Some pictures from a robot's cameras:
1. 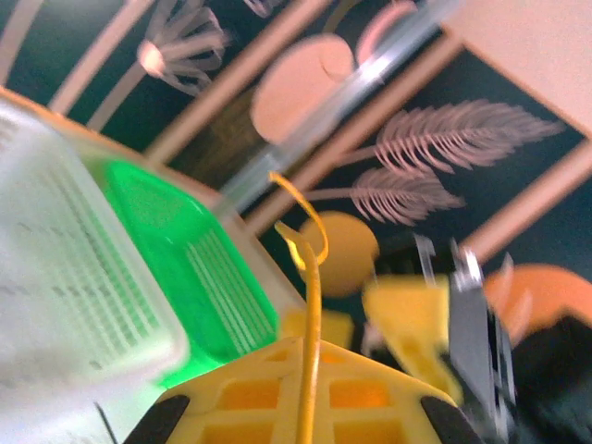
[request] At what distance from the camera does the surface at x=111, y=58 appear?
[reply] 46.0 centimeters
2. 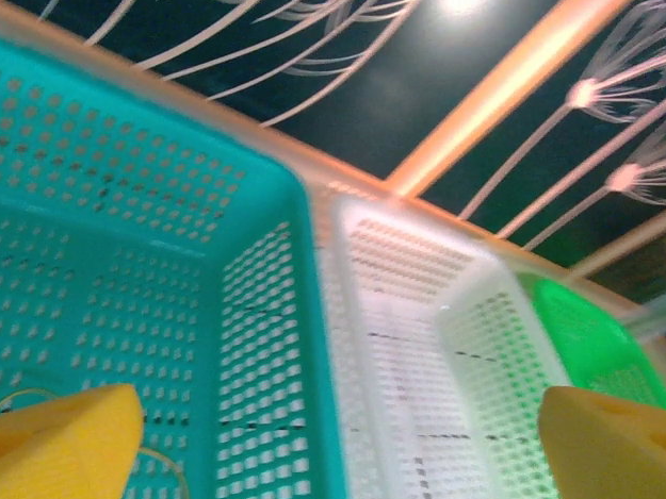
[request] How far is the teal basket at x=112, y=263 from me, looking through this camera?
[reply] 31.1 centimeters
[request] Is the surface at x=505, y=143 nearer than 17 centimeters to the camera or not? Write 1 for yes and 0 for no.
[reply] 0
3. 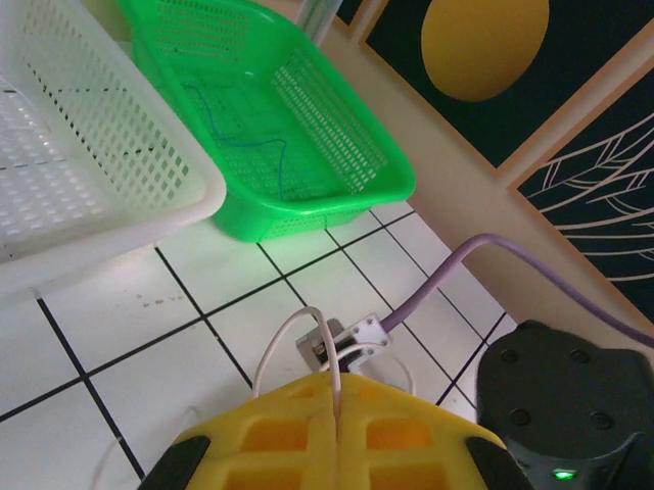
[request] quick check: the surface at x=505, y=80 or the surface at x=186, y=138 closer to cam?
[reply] the surface at x=186, y=138
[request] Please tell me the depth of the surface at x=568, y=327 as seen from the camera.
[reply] 60.7 centimeters
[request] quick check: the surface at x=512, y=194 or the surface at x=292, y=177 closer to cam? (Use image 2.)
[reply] the surface at x=292, y=177
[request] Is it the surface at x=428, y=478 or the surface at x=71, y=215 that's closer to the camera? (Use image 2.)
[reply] the surface at x=71, y=215
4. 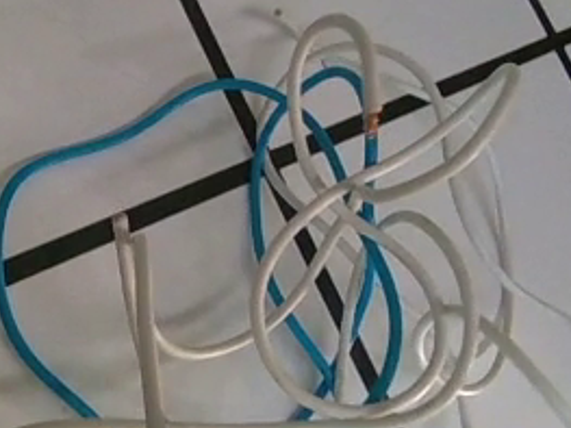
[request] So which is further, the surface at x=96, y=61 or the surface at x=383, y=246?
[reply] the surface at x=383, y=246
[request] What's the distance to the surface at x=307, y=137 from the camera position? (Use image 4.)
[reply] 17.0 centimeters
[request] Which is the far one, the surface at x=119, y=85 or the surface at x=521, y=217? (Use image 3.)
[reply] the surface at x=521, y=217
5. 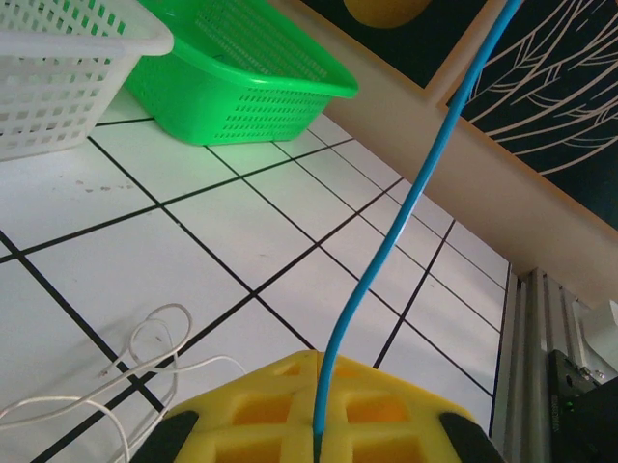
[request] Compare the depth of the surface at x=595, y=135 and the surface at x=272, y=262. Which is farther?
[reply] the surface at x=595, y=135
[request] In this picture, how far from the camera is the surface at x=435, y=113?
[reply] 60.7 centimeters
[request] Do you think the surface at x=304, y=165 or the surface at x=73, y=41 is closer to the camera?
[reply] the surface at x=73, y=41
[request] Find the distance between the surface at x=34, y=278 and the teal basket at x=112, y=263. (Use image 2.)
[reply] 5.0 centimeters
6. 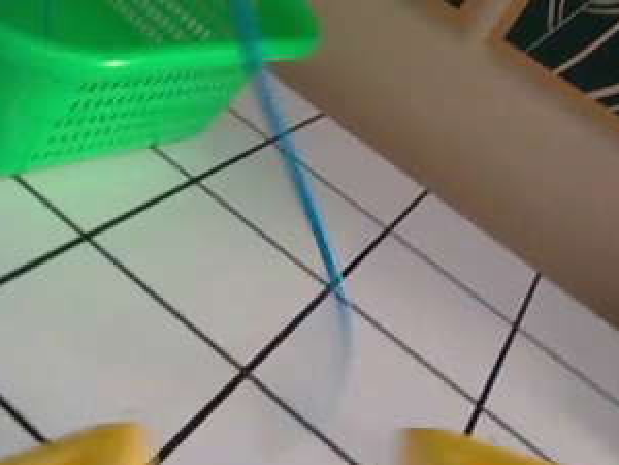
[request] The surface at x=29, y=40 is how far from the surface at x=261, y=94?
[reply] 30.9 centimeters
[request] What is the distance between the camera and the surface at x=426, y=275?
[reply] 52.4 centimeters
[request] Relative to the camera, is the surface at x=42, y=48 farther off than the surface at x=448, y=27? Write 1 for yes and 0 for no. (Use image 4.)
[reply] 0
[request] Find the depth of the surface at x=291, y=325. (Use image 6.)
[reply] 41.9 centimeters
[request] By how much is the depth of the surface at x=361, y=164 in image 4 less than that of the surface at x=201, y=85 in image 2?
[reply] 13.5 centimeters
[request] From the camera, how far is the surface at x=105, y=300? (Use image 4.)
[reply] 13.6 centimeters
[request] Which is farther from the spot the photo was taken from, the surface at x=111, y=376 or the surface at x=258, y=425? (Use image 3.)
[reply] the surface at x=111, y=376
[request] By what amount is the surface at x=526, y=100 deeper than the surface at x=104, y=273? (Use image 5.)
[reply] 31.7 centimeters
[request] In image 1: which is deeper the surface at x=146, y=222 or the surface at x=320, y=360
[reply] the surface at x=146, y=222
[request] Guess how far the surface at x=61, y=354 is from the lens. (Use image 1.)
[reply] 35.5 centimeters
